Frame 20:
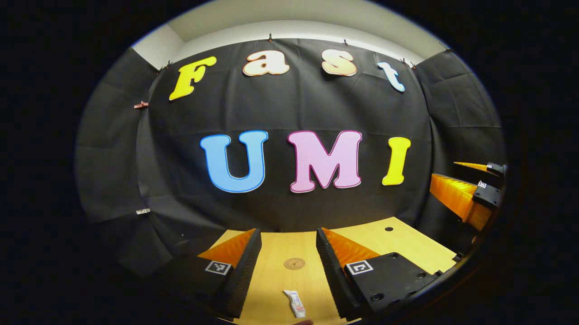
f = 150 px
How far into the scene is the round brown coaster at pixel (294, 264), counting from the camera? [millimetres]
489 mm
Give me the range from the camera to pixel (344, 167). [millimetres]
650 mm
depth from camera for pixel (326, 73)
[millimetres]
583 mm
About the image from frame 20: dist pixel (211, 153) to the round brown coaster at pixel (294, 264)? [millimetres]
683 mm
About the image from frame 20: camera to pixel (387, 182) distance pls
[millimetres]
666 mm
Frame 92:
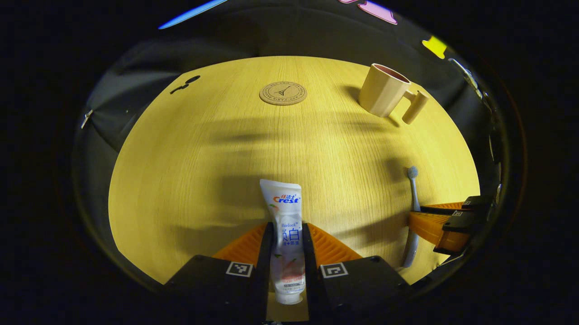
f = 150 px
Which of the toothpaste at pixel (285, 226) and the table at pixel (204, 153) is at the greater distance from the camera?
The table
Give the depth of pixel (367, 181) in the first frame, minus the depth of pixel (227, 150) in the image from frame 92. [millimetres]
489 mm
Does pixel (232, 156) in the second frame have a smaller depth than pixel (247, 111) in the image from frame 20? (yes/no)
Yes
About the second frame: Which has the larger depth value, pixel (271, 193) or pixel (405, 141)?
Pixel (405, 141)
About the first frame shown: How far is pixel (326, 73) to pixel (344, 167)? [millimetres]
563 mm
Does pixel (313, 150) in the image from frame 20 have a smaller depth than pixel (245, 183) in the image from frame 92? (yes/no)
No
